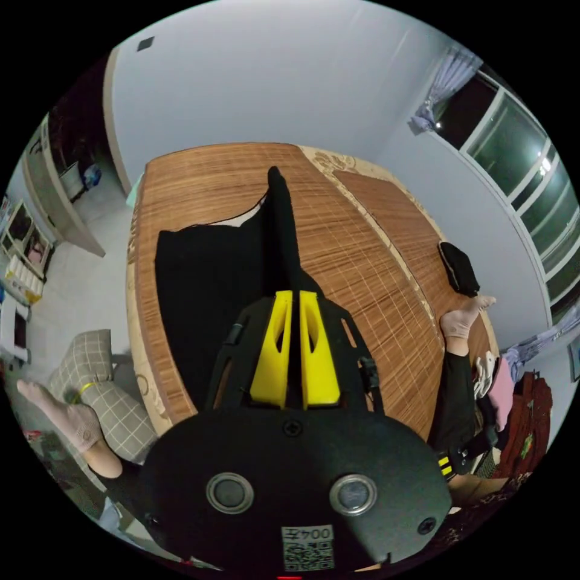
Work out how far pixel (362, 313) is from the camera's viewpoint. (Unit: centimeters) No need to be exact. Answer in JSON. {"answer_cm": 44}
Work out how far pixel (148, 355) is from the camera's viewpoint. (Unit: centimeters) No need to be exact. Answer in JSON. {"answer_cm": 26}
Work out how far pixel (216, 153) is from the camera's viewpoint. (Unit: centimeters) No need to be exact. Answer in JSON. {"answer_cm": 58}
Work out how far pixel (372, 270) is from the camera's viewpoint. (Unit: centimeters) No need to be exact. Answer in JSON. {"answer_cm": 52}
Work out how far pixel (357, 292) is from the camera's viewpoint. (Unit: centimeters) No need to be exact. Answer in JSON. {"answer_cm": 46}
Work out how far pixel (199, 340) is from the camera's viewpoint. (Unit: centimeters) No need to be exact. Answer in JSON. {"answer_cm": 29}
